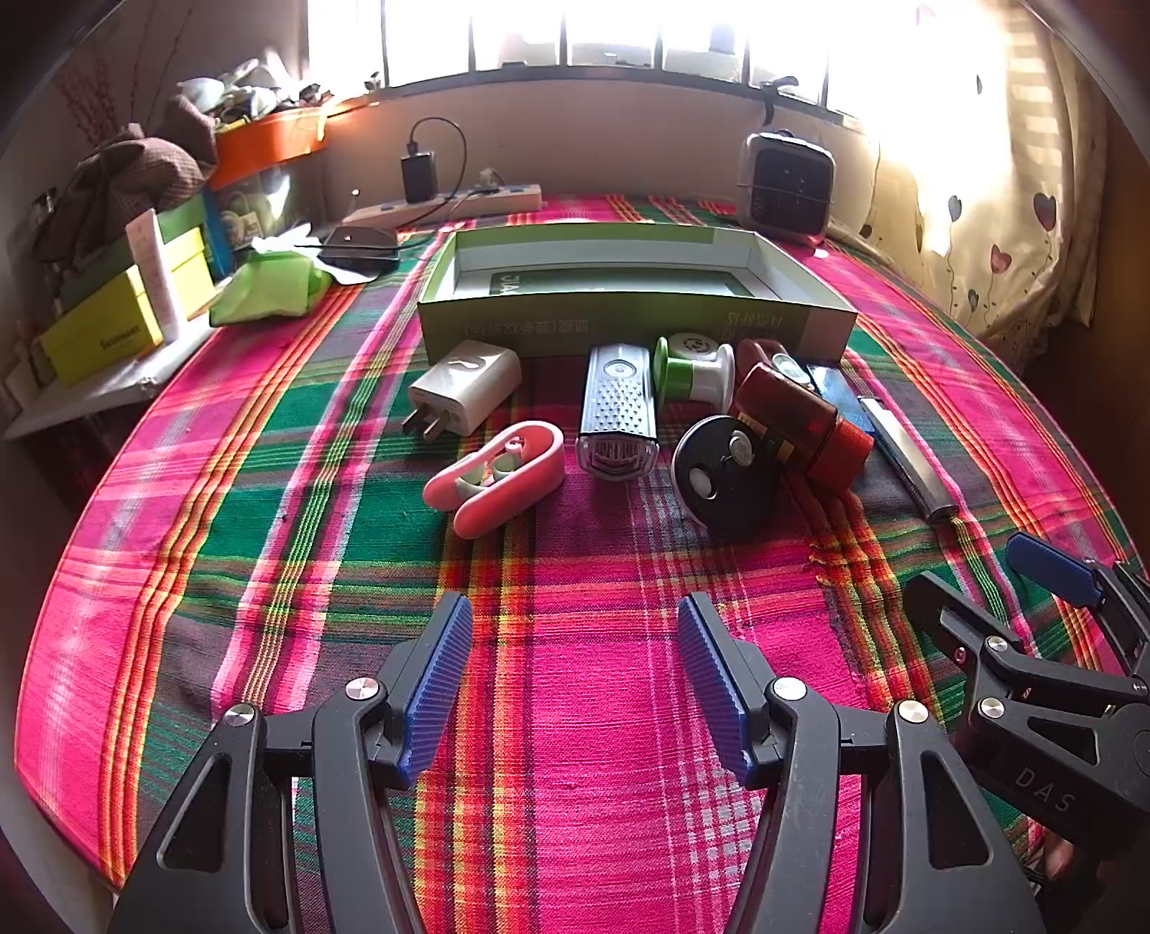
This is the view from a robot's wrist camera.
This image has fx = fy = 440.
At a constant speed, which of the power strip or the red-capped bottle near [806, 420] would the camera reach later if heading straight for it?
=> the power strip
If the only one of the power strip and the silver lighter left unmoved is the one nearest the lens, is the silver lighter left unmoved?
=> yes
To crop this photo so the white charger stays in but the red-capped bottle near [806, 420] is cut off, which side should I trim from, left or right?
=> right
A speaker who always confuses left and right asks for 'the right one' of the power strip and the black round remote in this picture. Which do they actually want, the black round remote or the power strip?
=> the power strip
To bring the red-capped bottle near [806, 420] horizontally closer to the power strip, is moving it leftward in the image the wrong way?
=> no
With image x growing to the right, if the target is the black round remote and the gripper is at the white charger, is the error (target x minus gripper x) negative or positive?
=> positive
